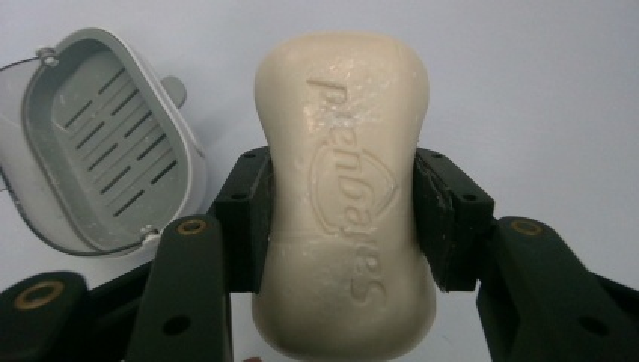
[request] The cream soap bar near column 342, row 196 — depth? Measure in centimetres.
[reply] 8.1
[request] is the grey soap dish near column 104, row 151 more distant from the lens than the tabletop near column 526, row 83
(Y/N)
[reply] N.
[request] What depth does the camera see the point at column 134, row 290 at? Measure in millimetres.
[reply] 68
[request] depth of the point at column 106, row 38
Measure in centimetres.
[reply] 17.5
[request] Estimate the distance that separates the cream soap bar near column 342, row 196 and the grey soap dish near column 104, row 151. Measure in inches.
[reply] 6.7
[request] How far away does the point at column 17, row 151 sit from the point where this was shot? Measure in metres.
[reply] 0.175
